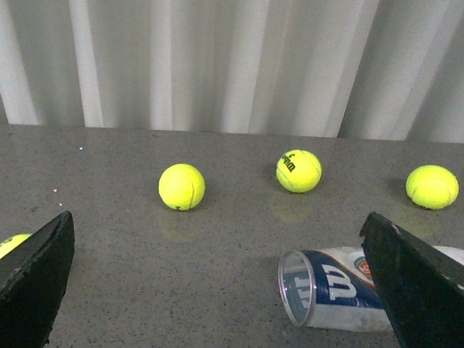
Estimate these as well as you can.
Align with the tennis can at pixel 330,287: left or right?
Right

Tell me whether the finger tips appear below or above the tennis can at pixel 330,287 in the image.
Above

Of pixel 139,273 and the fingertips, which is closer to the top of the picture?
The fingertips

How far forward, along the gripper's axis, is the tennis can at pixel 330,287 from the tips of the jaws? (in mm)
Approx. 129 millimetres

